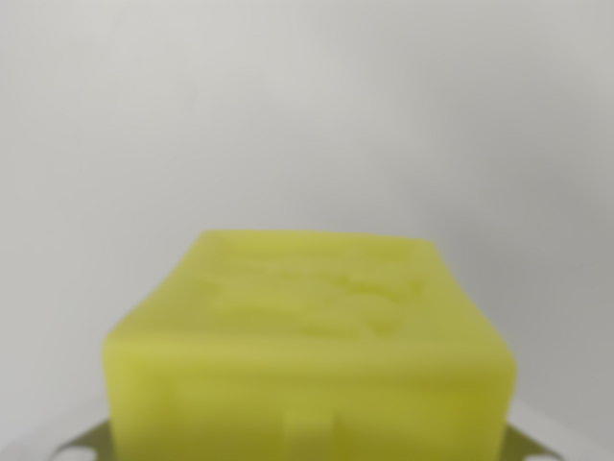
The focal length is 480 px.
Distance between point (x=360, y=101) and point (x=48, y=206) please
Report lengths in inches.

8.7 in

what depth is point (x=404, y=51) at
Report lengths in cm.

30.1 cm

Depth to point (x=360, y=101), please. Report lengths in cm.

30.9 cm

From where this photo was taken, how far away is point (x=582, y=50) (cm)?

30.0 cm

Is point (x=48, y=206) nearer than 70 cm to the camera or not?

Yes

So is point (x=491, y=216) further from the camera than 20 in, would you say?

No

